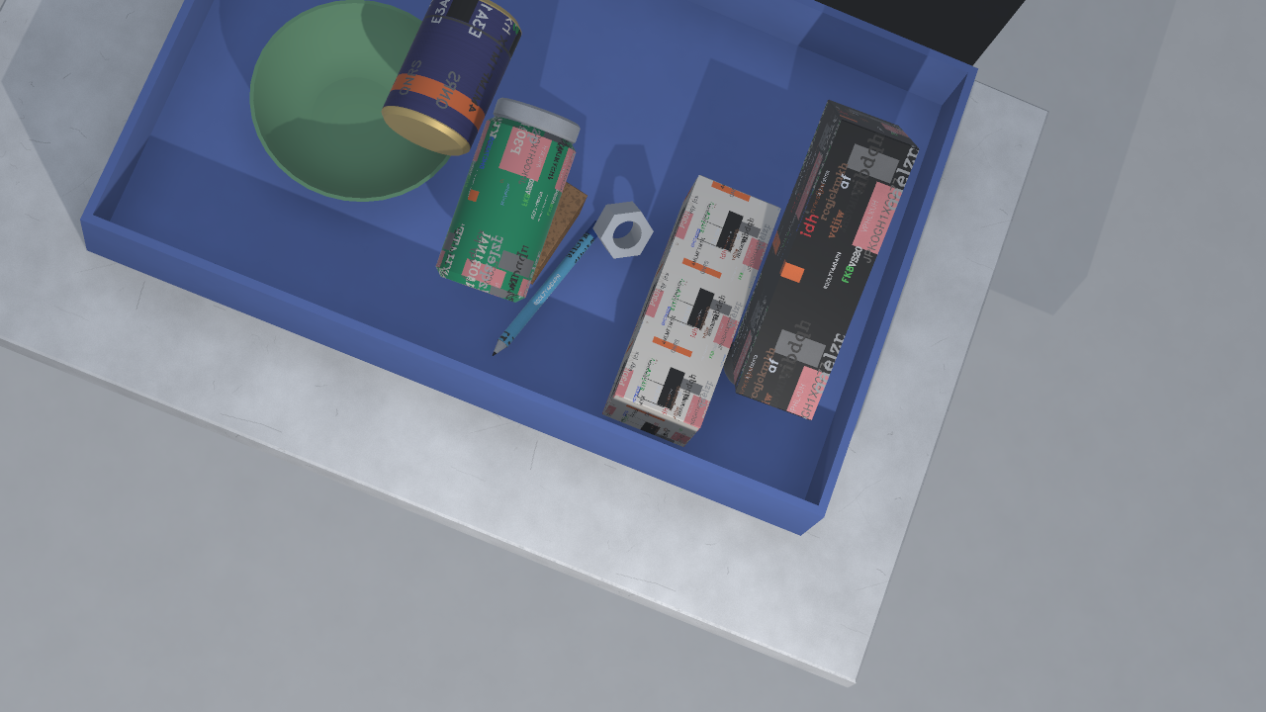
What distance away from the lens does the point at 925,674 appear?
105.88 inches

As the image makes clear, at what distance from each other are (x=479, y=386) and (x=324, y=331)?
0.414 ft

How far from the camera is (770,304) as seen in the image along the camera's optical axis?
5.218 feet

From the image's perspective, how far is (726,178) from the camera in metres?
1.835

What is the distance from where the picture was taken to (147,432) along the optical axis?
2611mm

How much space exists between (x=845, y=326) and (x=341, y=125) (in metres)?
0.460

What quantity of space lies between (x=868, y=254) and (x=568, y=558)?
34.9 centimetres

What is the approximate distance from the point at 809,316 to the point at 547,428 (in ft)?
0.843

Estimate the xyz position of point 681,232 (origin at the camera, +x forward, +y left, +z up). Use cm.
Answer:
(174.6, -3.8, 9.6)

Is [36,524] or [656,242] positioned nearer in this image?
[656,242]

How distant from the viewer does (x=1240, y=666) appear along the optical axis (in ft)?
9.051

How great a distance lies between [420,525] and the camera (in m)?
2.636

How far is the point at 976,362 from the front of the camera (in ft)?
9.208

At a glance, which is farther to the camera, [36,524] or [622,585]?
[36,524]

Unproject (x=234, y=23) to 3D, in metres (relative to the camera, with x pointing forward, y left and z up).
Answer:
(1.800, 0.320, 0.268)

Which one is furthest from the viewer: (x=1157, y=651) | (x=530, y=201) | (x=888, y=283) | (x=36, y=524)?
(x=1157, y=651)

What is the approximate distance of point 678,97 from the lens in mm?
1847
